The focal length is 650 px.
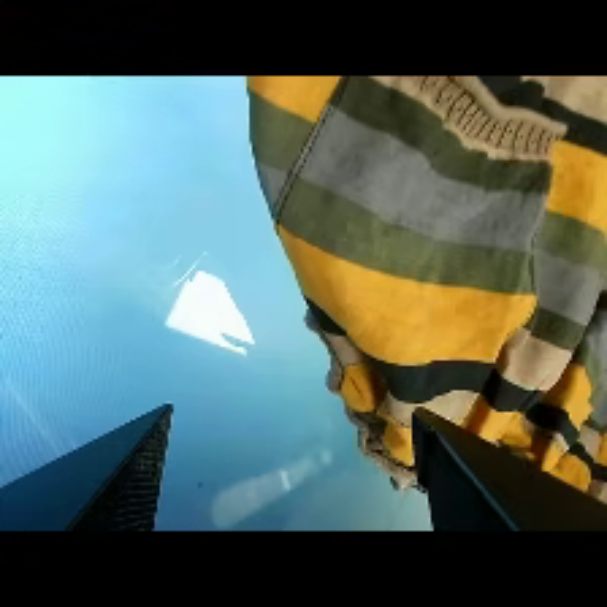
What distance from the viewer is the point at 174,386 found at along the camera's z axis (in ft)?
0.847

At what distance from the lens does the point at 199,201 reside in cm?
23.2

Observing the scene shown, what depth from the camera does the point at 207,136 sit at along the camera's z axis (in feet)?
0.732

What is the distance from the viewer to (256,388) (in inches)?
11.25
